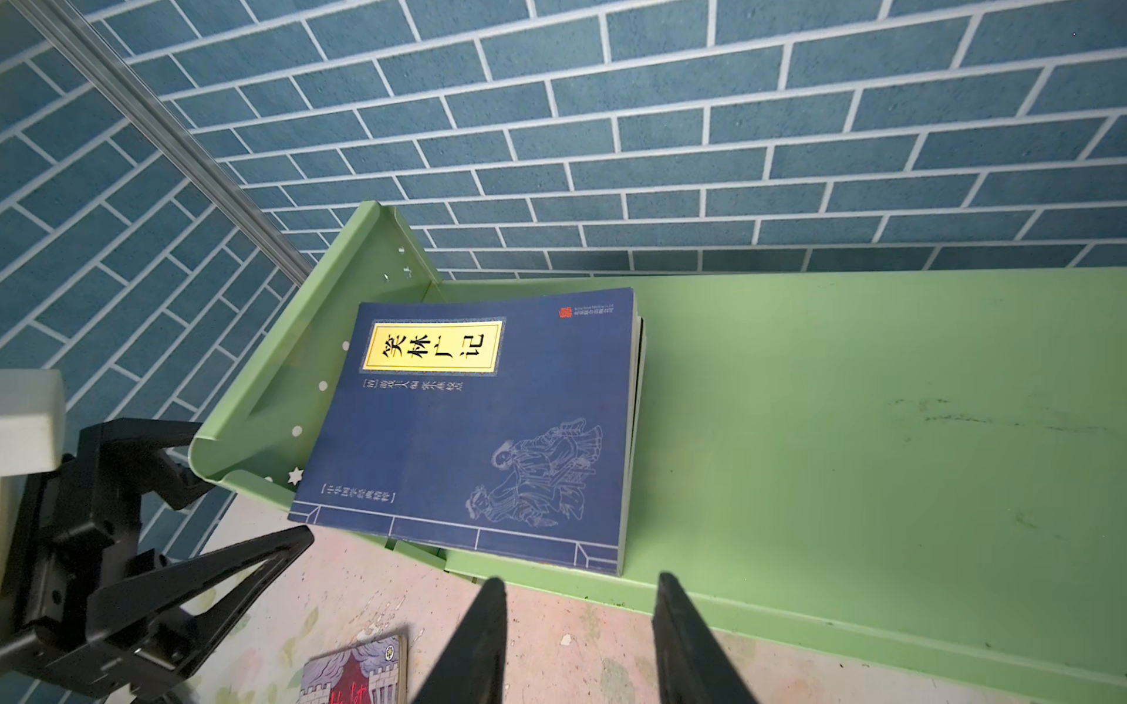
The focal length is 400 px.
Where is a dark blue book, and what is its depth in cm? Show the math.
Pixel: (475, 446)
Endpoints: (454, 547), (493, 302)
Apparent size = √((493 − 454)² + (547 − 302)²) = 248 px
Physical size ≈ 12.8 cm
Depth = focal length × physical size ÷ apparent size = 400 × 12.8 ÷ 248 = 20.6 cm
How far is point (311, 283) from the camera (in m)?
0.241
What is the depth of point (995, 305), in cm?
22.9
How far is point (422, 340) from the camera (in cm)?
24.9
